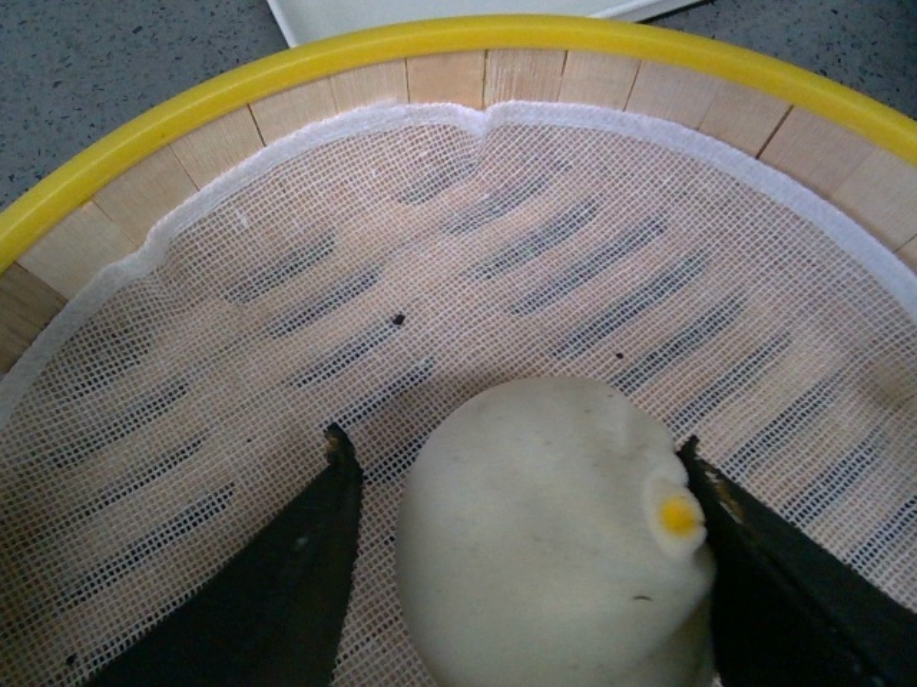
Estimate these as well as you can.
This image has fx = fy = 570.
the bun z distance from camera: 2.9 in
